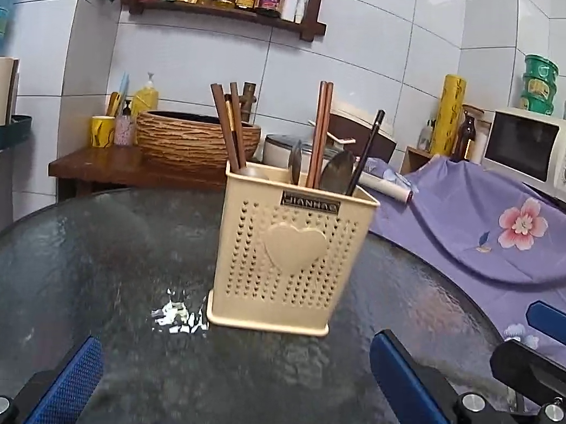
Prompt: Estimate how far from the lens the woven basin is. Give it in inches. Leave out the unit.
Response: 33.0

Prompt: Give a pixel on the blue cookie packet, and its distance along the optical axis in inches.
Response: Blue cookie packet not visible.

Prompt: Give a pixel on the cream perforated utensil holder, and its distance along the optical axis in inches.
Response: (290, 254), 11.9 inches

